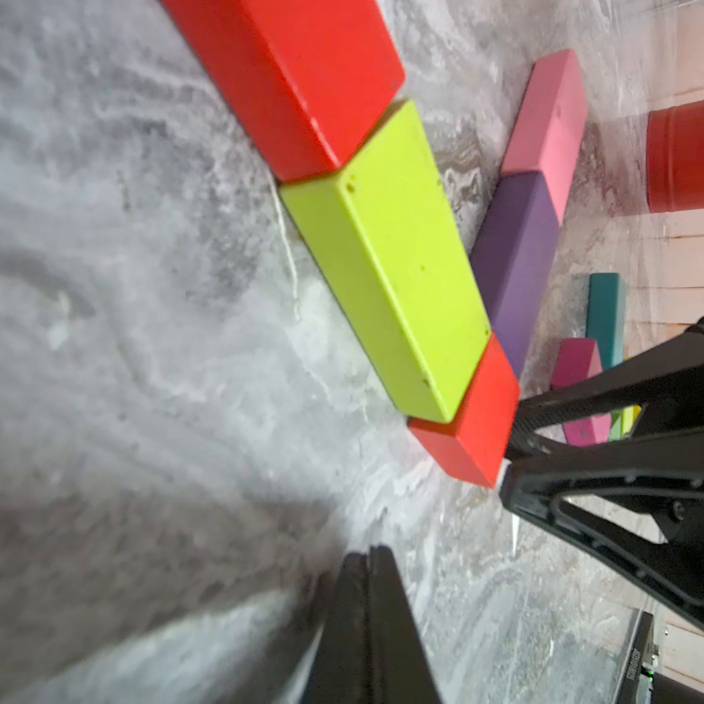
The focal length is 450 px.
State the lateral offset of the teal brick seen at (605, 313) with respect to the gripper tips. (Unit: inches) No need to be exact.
5 to the right

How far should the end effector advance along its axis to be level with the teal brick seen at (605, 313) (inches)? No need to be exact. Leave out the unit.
6

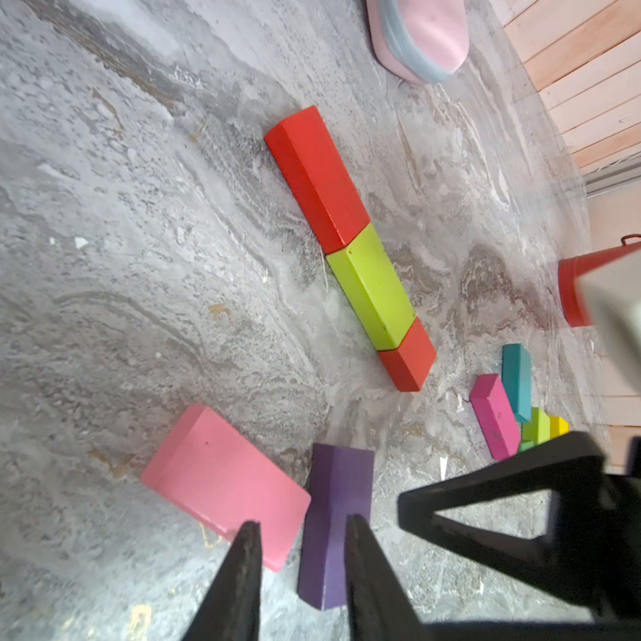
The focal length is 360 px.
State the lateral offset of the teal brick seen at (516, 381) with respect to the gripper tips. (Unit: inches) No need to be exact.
7 to the right

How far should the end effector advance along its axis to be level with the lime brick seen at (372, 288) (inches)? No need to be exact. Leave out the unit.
4

